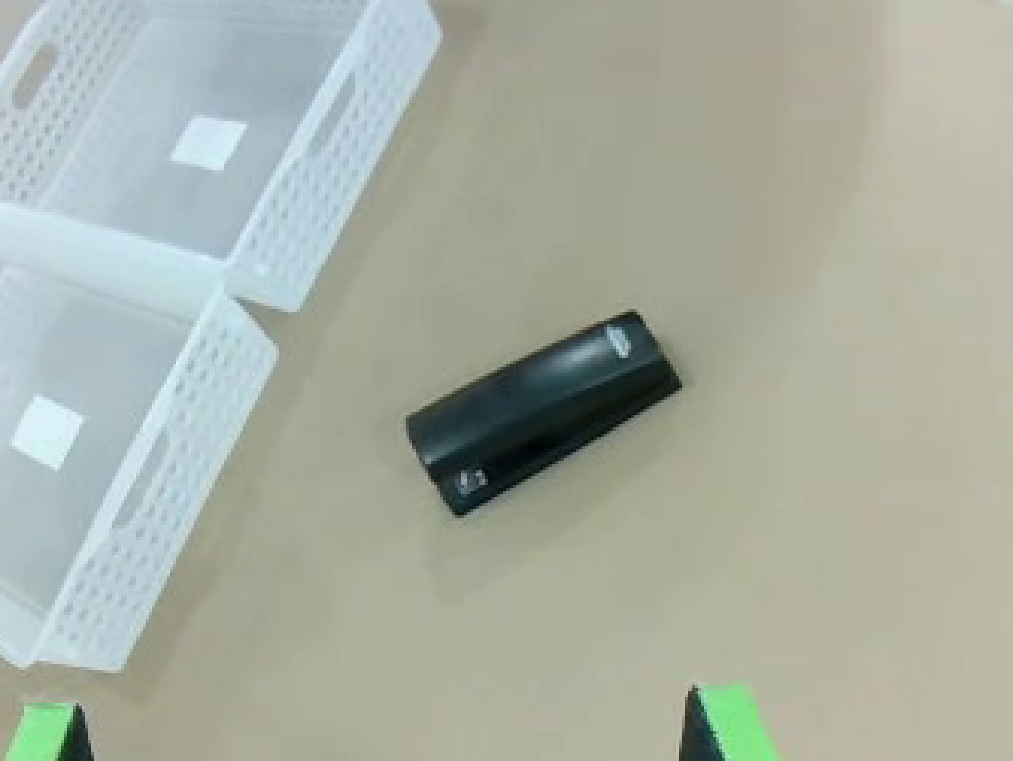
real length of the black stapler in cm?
11.3 centimeters.
